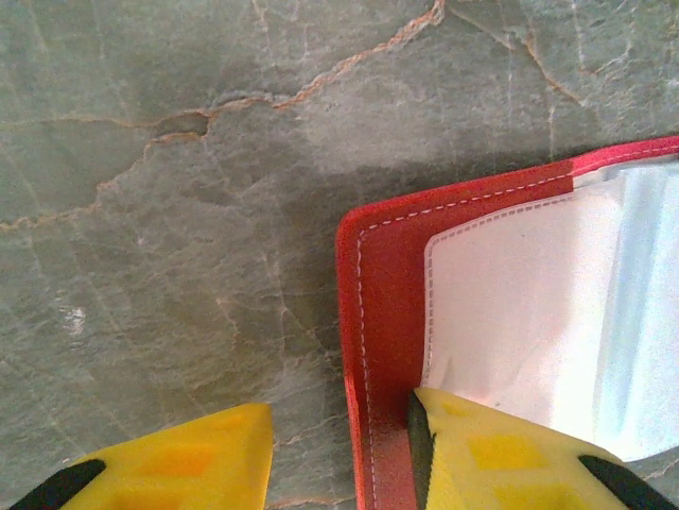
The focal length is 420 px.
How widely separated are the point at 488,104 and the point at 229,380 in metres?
0.088

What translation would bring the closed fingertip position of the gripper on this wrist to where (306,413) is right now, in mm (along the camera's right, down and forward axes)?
(-9, 6, 15)

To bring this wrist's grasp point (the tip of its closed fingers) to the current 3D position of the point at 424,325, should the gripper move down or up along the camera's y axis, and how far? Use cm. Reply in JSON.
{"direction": "up", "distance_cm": 1.8}

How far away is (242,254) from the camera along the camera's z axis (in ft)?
0.297

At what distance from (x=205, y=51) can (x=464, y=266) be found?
72 millimetres

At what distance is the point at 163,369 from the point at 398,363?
5.5 cm

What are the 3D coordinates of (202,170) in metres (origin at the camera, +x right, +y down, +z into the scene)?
(-0.026, -0.017, 0.083)

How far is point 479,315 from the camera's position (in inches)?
4.11

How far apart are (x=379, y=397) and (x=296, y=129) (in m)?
0.067

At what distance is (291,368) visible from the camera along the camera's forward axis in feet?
0.337

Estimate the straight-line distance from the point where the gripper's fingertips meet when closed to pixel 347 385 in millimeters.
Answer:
9

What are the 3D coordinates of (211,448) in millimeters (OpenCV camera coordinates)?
(-21, 32, 70)

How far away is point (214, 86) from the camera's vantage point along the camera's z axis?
0.259 feet

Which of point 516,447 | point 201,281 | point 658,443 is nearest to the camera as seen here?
point 516,447

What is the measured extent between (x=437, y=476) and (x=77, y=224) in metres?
0.080

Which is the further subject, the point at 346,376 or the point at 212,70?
the point at 346,376

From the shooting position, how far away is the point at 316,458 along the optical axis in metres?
0.114

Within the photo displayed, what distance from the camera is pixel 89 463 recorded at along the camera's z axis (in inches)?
2.56

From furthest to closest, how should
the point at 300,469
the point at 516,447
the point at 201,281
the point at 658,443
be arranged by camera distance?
the point at 658,443
the point at 300,469
the point at 201,281
the point at 516,447

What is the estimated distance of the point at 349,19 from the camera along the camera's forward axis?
81mm

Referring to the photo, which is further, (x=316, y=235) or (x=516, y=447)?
(x=316, y=235)

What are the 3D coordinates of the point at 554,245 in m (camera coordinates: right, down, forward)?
(0.055, -0.003, 0.104)

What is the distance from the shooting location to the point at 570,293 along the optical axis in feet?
0.360

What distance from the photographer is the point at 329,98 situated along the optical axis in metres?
0.085

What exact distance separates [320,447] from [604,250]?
0.092 meters

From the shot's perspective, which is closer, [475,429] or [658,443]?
[475,429]

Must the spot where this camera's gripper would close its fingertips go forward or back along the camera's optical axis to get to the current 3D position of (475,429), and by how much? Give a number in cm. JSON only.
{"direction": "back", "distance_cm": 2.3}
